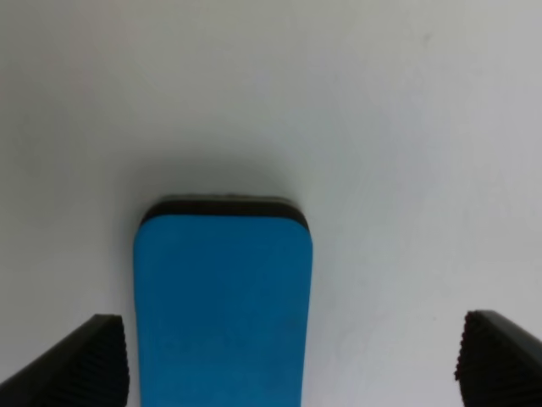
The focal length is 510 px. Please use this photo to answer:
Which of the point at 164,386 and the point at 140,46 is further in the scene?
the point at 164,386

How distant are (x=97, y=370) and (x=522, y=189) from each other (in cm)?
12.3

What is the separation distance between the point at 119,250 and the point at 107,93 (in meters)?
0.045

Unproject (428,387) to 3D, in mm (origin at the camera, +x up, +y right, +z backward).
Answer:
(-63, 54, -177)

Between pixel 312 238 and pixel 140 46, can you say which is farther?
pixel 312 238

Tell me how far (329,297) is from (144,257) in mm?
59

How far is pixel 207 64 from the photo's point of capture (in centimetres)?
13.2

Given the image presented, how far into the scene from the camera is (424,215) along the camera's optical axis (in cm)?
15.2

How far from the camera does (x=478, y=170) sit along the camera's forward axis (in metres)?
0.147

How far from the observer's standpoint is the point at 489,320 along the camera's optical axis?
0.103 metres

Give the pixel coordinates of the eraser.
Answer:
(224,314)

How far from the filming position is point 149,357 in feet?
0.485

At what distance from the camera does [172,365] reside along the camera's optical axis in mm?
149

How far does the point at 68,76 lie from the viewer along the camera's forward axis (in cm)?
13.1

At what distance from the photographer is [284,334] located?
0.147m

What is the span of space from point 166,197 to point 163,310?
31 millimetres

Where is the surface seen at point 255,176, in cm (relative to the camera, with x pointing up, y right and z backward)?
(0.7, -0.4, -14.4)

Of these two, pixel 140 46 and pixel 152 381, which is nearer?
pixel 140 46
